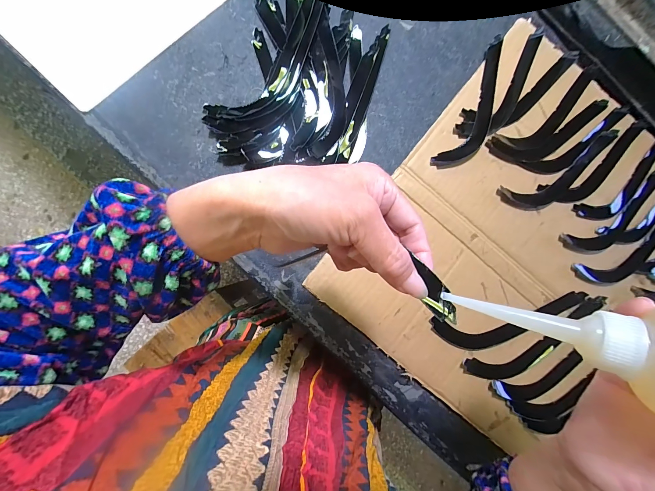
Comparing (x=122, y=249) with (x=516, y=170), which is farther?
(x=516, y=170)

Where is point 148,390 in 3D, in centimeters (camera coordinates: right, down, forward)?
(-14.7, 11.9, 23.3)

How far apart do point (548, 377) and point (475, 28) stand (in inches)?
18.53

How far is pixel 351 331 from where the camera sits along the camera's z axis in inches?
13.48

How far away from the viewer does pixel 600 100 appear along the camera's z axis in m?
0.414

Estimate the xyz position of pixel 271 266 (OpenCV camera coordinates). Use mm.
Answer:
(-67, 25, 337)

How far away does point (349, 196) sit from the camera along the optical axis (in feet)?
0.491

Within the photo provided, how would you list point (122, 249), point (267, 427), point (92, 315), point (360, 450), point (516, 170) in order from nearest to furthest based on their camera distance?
point (122, 249)
point (92, 315)
point (267, 427)
point (360, 450)
point (516, 170)

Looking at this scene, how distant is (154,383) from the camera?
242mm

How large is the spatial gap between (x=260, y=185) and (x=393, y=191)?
0.259 ft

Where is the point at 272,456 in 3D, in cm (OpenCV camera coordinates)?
(-4.2, 16.3, 21.8)

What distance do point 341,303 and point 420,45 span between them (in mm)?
359

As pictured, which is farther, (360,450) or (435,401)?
(435,401)

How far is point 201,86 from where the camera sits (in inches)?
13.49

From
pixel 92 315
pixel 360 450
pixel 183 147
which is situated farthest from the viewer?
pixel 183 147

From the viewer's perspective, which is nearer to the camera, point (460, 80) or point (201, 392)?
point (201, 392)

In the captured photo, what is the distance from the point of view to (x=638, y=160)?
16.29 inches

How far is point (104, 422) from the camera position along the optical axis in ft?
0.625

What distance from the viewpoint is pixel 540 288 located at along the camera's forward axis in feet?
1.211

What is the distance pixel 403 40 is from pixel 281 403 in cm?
47.2

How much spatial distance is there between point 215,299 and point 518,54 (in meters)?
0.647

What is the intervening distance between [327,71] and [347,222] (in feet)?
0.936

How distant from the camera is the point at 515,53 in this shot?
0.399 meters
